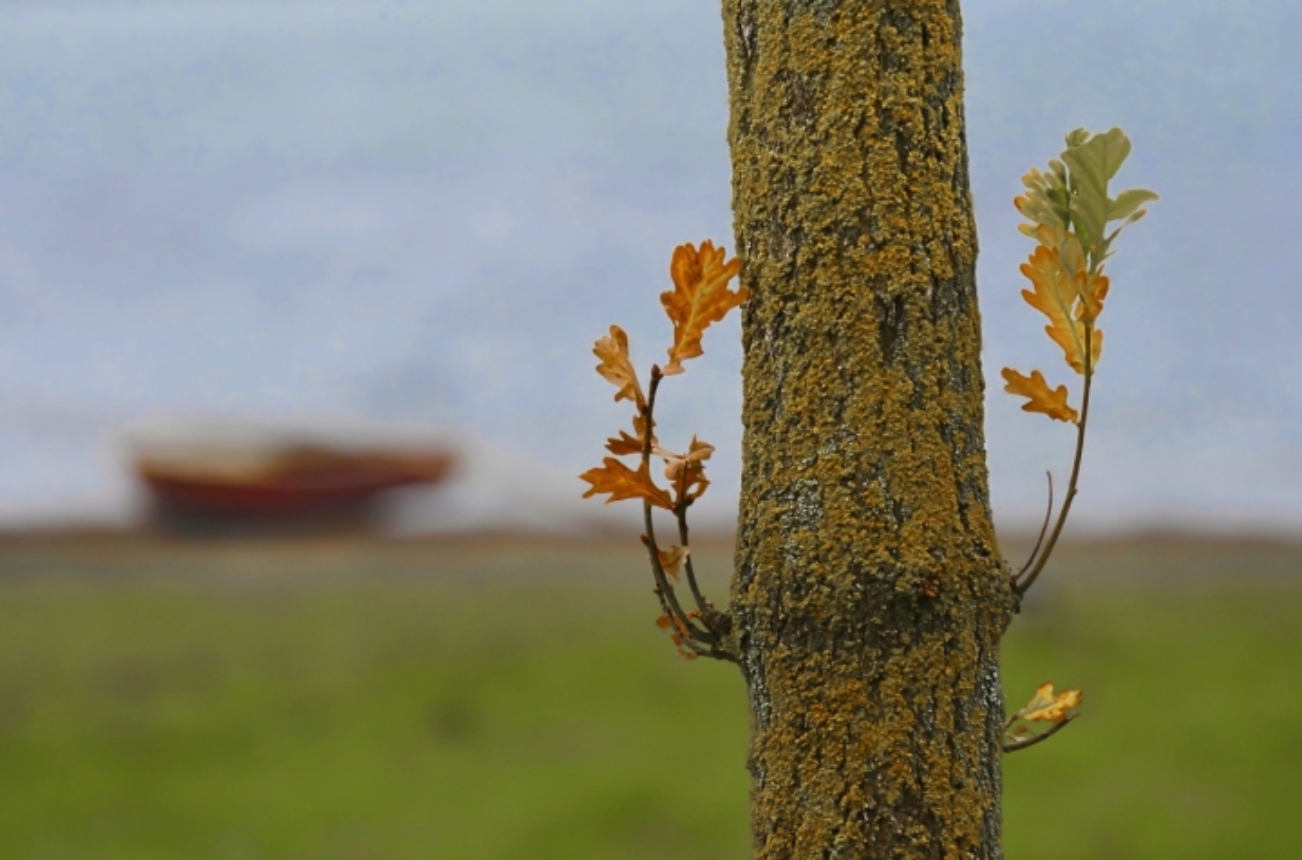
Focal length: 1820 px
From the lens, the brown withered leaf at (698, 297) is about 39.6 inches away.
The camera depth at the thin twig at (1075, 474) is 40.7 inches.
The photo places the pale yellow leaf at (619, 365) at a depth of 40.5 inches.
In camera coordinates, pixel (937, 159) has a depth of 39.9 inches.
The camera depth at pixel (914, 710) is 38.6 inches.
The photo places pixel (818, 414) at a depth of 39.2 inches.
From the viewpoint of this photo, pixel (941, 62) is 40.1 inches away.
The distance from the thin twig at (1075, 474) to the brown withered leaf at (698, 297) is 9.3 inches.
